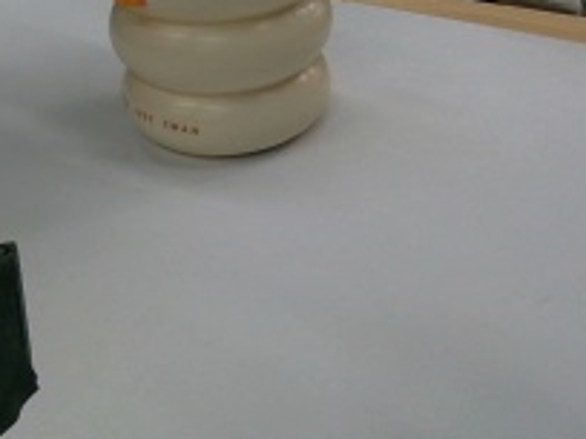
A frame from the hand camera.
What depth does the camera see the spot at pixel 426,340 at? about 8.2 inches
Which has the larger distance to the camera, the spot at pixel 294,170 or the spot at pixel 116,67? the spot at pixel 116,67
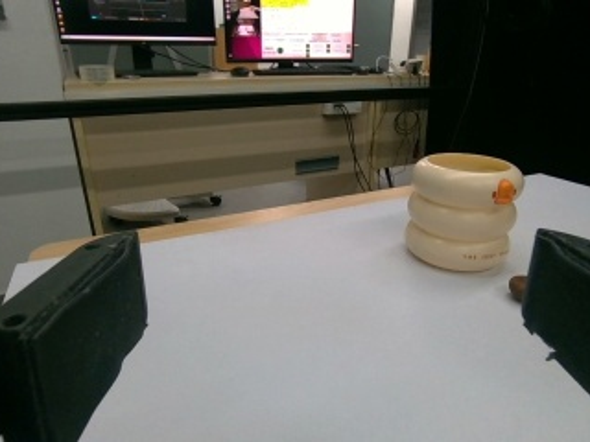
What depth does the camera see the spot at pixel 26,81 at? about 46.0 inches
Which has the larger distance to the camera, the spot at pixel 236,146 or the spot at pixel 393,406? the spot at pixel 236,146
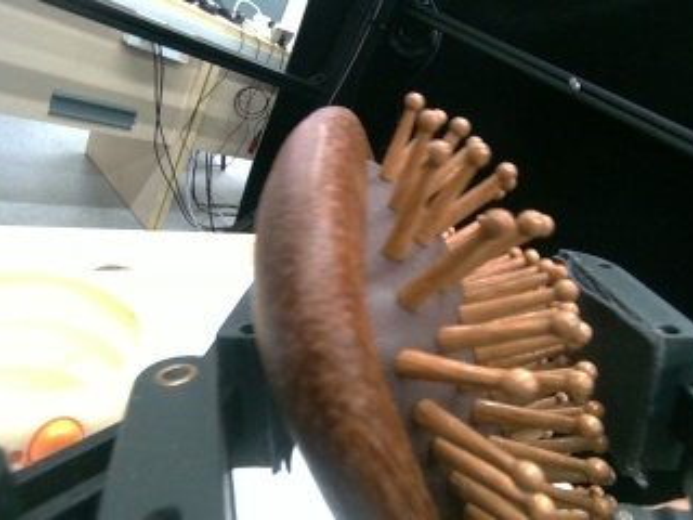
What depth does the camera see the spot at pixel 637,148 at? about 38.6 inches
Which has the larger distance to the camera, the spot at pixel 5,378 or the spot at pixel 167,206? the spot at pixel 167,206
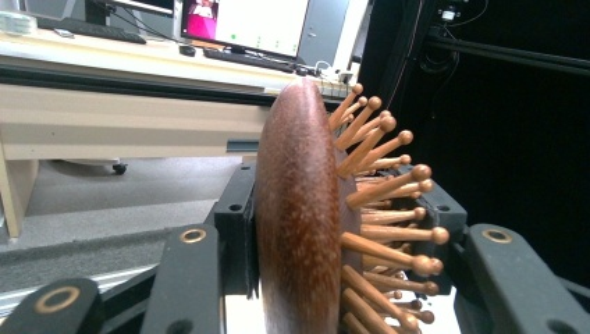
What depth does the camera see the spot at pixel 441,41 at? about 46.5 inches
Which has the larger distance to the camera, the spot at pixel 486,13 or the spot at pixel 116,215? the spot at pixel 116,215
